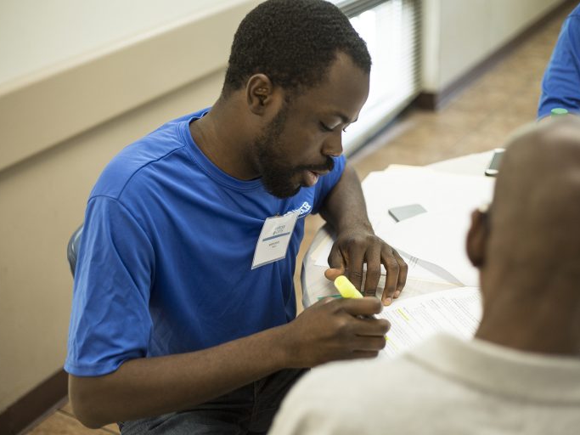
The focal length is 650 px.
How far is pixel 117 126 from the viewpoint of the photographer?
227 cm

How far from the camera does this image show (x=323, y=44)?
3.95 feet

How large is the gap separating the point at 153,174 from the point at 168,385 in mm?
387

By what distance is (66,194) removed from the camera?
215 centimetres

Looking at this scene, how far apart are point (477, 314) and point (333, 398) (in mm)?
737

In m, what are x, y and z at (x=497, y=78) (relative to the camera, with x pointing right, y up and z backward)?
(1.61, 1.08, -5.03)

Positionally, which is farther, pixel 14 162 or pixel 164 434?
pixel 14 162

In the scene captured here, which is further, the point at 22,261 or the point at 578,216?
the point at 22,261

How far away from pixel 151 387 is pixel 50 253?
1.21 meters

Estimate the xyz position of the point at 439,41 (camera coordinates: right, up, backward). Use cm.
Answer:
(100, 118, -434)

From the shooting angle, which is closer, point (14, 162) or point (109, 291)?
point (109, 291)

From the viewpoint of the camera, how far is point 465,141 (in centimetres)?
405

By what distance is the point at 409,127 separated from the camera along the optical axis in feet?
14.1

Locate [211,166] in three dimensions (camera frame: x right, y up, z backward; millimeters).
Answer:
(-156, 101, -1300)

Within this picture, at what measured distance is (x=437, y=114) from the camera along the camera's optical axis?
4.49m

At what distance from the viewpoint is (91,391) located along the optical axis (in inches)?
42.6

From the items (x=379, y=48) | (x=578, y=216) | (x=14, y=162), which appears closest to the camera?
(x=578, y=216)

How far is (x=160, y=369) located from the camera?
43.3 inches

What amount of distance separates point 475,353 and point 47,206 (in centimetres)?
179

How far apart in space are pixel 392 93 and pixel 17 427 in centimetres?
303

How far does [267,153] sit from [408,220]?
0.50 m

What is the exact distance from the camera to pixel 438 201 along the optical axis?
1.69m

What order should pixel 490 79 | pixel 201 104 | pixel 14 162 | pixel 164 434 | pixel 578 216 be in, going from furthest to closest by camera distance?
pixel 490 79 → pixel 201 104 → pixel 14 162 → pixel 164 434 → pixel 578 216
